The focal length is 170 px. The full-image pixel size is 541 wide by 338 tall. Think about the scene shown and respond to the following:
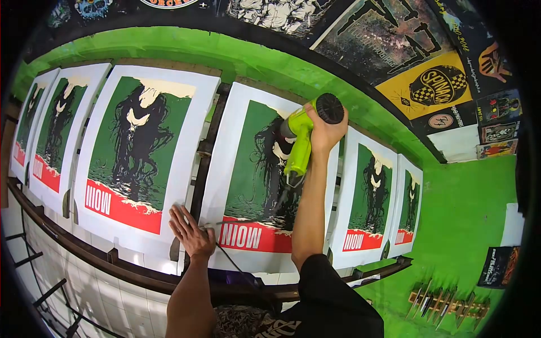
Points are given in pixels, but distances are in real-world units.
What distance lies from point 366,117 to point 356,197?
0.444 meters

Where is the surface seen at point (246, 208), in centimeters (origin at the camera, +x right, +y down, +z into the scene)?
(-5.4, 10.7, 52.0)

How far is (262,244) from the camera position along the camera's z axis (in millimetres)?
531

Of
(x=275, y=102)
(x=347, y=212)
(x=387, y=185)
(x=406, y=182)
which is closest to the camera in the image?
(x=275, y=102)

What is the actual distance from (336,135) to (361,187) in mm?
461

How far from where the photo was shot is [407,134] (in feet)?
2.576

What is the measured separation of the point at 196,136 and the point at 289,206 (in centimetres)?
36.7

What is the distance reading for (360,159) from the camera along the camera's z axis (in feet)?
2.253

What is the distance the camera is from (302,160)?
337 mm

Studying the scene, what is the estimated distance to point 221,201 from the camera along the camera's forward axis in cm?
49.5

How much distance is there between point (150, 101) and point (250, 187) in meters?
0.432

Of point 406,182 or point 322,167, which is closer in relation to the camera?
point 322,167

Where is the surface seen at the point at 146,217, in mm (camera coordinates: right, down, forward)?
(-353, 131, 421)

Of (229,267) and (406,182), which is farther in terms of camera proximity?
(406,182)

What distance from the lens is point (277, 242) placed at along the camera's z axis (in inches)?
21.52

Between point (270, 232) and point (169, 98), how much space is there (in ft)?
1.762

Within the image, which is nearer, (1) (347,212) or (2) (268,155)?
(2) (268,155)

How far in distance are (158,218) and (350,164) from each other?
0.724m

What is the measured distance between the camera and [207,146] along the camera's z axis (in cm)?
55.6

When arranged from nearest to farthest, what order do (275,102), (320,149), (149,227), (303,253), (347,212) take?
(320,149) < (303,253) < (149,227) < (275,102) < (347,212)

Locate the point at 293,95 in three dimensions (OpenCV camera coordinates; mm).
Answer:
(110, -293, 599)

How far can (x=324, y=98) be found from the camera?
1.055ft

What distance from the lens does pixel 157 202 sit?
17.15 inches
